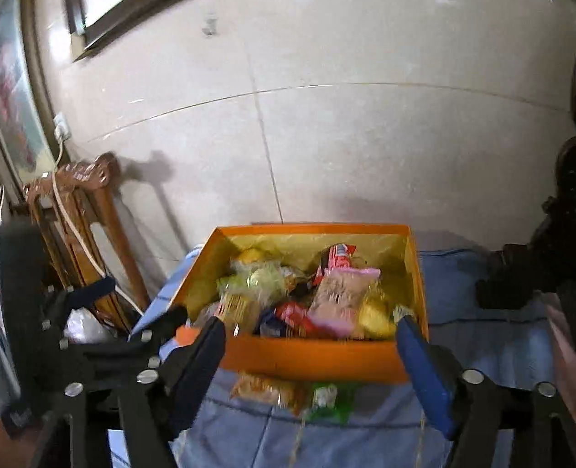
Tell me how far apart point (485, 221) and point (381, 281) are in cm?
21.4

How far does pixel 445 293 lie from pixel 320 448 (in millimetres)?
318

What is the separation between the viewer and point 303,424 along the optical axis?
30.1 centimetres

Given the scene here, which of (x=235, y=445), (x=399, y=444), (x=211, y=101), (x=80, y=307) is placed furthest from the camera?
(x=211, y=101)

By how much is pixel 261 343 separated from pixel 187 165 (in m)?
0.388

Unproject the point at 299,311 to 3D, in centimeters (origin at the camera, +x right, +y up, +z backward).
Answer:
(1.3, -9.5, -33.7)

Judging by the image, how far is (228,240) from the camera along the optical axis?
1.641 ft

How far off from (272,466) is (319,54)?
21.38 inches

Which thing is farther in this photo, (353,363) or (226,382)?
(226,382)

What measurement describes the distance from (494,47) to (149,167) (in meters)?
0.670

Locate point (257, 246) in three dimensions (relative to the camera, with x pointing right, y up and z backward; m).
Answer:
(-0.054, -0.021, -0.497)

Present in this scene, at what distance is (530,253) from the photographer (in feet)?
0.967

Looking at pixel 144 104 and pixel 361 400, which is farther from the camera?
pixel 144 104

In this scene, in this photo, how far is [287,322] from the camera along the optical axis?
33.4cm

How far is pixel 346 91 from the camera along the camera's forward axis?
1.149 feet

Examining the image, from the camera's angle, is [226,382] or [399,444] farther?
[226,382]

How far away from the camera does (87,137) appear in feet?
1.890

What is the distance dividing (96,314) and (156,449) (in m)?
0.923

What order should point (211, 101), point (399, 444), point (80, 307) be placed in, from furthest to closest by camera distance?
point (211, 101) > point (399, 444) > point (80, 307)

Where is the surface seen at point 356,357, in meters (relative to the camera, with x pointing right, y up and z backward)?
(0.074, -0.136, -0.281)

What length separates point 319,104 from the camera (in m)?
0.375

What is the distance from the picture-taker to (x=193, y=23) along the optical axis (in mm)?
340

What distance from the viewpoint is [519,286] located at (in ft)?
1.071
